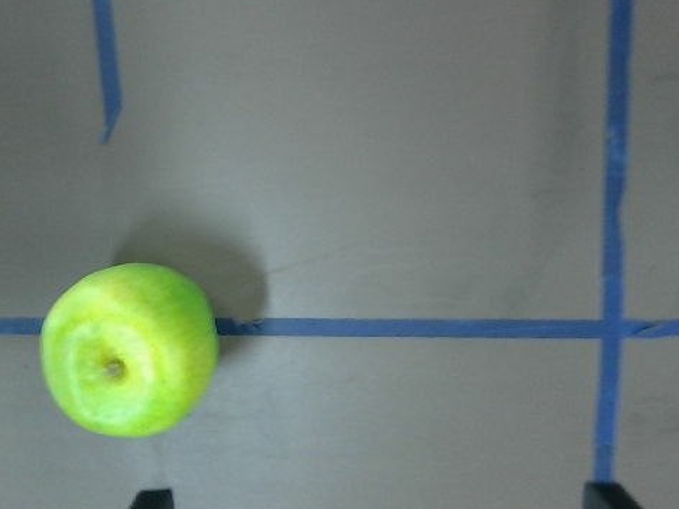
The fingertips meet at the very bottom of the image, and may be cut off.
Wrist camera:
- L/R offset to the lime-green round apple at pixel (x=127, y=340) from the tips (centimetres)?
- 10.0 cm to the left
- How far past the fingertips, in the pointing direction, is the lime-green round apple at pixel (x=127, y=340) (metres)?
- 0.140 m
